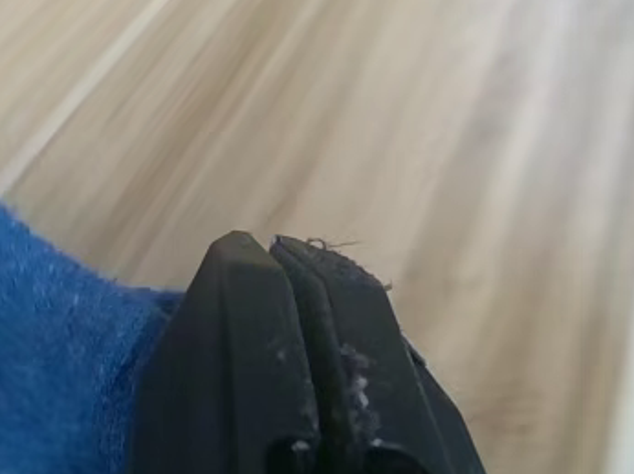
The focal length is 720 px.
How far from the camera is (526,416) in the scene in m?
0.150

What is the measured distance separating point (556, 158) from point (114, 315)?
0.124m

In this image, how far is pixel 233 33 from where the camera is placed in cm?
18.2

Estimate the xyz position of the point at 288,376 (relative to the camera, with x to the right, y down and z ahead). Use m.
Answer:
(-0.003, 0.013, 0.067)

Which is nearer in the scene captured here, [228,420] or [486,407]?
[228,420]

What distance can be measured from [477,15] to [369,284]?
144mm

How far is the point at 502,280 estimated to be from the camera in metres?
0.164

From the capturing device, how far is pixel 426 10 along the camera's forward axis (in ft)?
0.660

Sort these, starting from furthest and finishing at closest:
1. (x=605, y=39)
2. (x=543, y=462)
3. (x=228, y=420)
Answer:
(x=605, y=39), (x=543, y=462), (x=228, y=420)

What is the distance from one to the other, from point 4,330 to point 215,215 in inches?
2.70

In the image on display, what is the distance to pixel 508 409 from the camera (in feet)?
0.490

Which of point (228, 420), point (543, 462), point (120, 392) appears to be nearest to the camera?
point (228, 420)

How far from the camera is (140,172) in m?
0.157

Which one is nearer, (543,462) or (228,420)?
(228,420)

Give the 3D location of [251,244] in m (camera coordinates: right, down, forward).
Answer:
(-0.008, 0.001, 0.088)

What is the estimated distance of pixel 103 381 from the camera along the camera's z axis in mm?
94

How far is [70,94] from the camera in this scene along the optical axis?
0.161 m

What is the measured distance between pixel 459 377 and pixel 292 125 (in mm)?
68

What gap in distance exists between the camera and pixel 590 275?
16.9cm

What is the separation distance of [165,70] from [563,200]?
98mm

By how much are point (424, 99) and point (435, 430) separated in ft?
0.421

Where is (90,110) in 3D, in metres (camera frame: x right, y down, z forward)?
(-0.052, -0.029, 0.161)

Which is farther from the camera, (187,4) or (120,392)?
(187,4)
